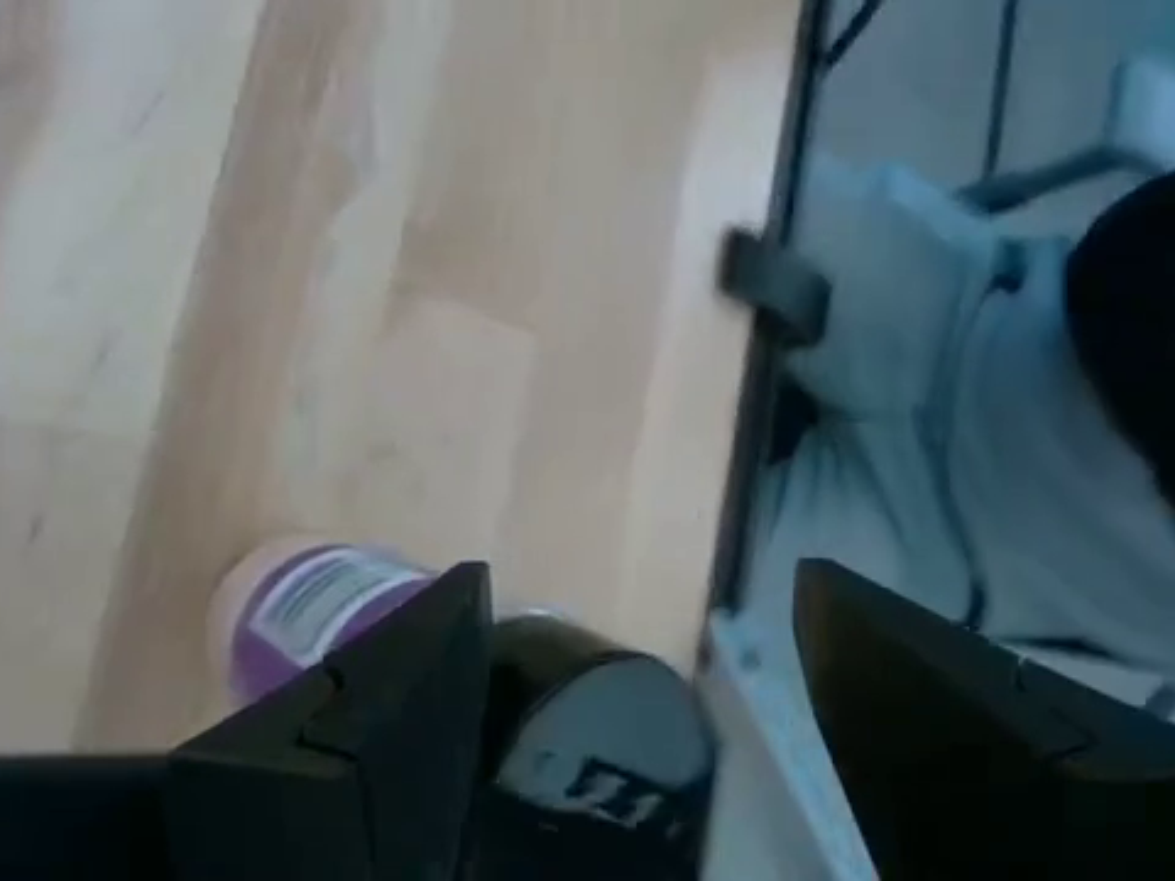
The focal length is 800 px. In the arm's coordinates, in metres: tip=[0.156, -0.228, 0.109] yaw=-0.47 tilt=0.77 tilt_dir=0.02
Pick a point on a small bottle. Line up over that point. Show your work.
Small bottle: at (309, 588)
Going straight down, the gripper lands at: (309, 520)
Error right in the picture ≈ -0.013 m
Error up in the picture ≈ -0.011 m
Picture right, in the arm's axes = (cos(yaw), sin(yaw)) = (cos(-0.47), sin(-0.47)) = (0.892, -0.453)
Picture up, in the arm's axes = (-sin(yaw), cos(yaw)) = (0.453, 0.892)
Move = error right × picture right + error up × picture up = -0.013 × (0.892, -0.453) + (-0.011) × (0.453, 0.892) = (-0.017, -0.004) m
Goal = tip + move = (0.156, -0.228) + (-0.017, -0.004) = (0.139, -0.232) m
Length of the move = √((-0.017)² + (-0.004)²) = 0.017 m
Lined up already (within 0.02 m)? 0.017 < 0.02, so yes
